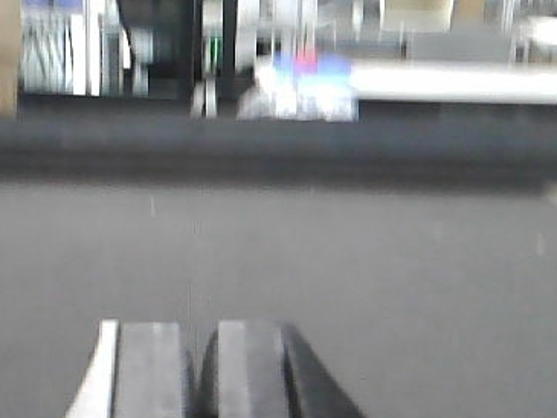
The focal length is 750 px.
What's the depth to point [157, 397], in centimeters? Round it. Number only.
9
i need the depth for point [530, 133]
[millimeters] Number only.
920
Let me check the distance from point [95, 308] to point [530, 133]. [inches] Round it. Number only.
23
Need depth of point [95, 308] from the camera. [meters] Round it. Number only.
0.55
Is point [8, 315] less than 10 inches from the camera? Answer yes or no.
No
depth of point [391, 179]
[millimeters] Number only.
909
